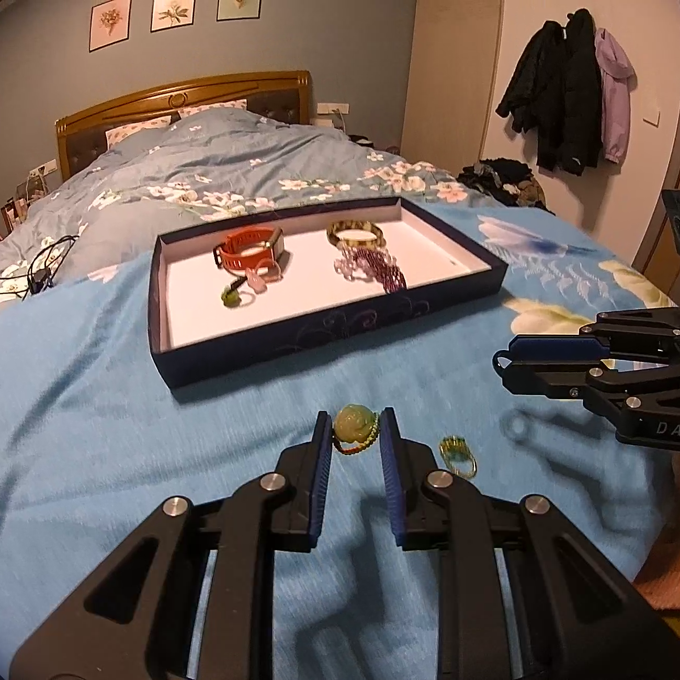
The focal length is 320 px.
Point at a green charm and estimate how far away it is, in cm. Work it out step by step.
Position in the image: (354, 423)
Endpoints: (355, 404), (355, 442)
Size in the image = 442 - 404 = 38 px
Physical size ~ 1.5 cm
Distance = focal length * physical size / size in the image = 320 * 1.5 / 38 = 12.6 cm
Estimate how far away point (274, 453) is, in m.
0.158
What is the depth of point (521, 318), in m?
0.265
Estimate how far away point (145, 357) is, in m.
0.196
